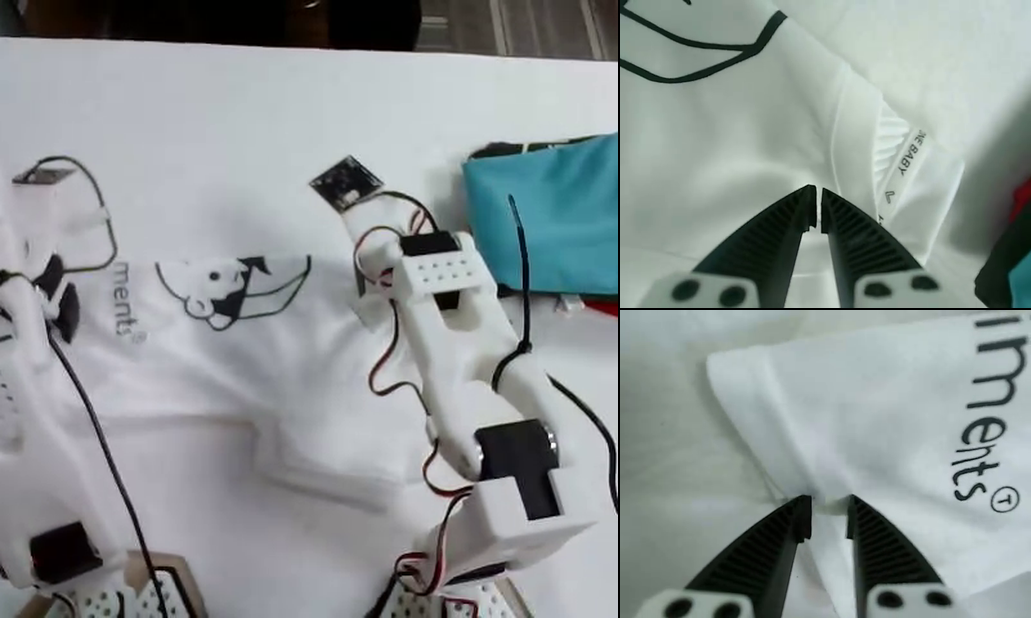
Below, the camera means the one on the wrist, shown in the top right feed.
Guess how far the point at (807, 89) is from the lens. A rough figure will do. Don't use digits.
Fourteen centimetres.

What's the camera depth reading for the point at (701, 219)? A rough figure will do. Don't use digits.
Fifteen centimetres.

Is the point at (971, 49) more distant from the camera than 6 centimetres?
Yes.

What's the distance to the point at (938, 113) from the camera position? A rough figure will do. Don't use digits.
Fifteen centimetres.

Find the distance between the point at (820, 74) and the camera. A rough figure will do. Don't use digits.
Thirteen centimetres.

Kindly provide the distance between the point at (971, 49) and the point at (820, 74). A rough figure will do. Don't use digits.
Seven centimetres.

